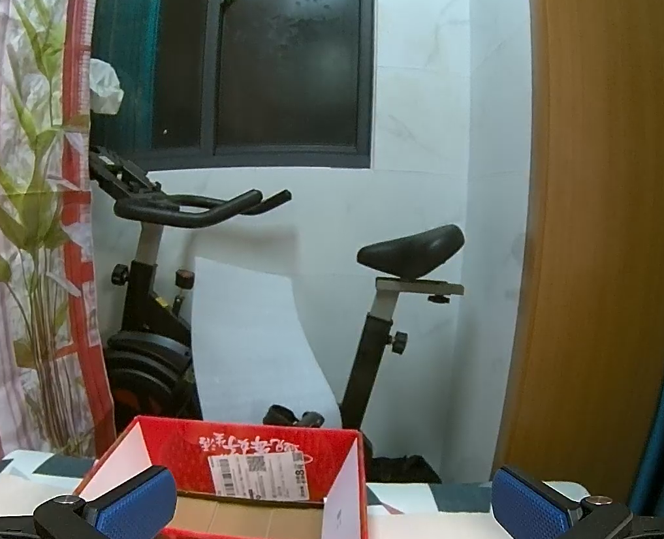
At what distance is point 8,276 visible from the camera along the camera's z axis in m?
0.72

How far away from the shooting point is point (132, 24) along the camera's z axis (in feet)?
4.97

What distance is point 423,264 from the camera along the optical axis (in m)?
1.02

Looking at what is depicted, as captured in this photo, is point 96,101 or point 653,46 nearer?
point 653,46

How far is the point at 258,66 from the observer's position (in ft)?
4.83

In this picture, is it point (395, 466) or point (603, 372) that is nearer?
point (603, 372)

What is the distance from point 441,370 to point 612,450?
664mm

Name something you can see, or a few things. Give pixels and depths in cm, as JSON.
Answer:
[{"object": "exercise bike", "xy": [161, 316], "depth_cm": 114.4}]

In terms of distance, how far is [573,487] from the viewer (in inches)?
26.00

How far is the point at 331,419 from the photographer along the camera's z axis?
1.13 metres

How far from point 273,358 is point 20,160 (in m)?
0.76

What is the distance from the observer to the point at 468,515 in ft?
1.95

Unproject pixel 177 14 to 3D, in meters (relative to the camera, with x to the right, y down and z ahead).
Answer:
(-0.531, -0.921, 1.492)

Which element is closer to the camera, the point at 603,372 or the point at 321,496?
the point at 321,496

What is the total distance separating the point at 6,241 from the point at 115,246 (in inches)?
23.17

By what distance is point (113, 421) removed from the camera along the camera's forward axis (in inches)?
41.88

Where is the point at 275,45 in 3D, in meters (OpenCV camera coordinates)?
(-0.179, -0.737, 1.460)

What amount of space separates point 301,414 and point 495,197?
673mm
